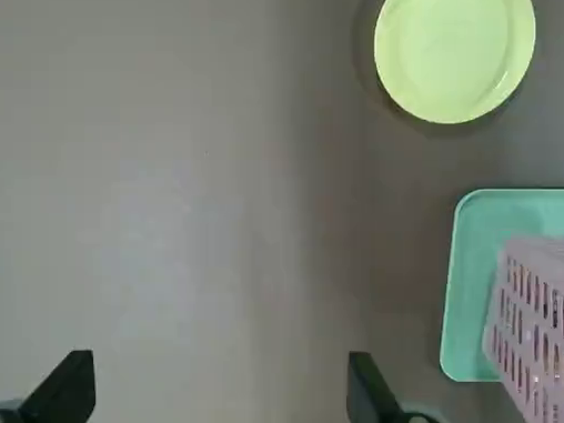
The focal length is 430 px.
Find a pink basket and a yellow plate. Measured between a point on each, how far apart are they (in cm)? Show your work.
Pink basket: pixel (541, 334), depth ~ 40.7 cm
Yellow plate: pixel (455, 29), depth ~ 50.4 cm
Offset across the image ~ 33.6 cm
Depth offset = 50.4 - 40.7 = 9.7 cm
Straight-line distance = sqrt(offset across the image**2 + depth offset**2) = sqrt(33.6**2 + 9.7**2) = 35.0 cm
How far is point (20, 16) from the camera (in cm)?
51.0
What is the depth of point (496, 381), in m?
0.594
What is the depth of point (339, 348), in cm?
58.9
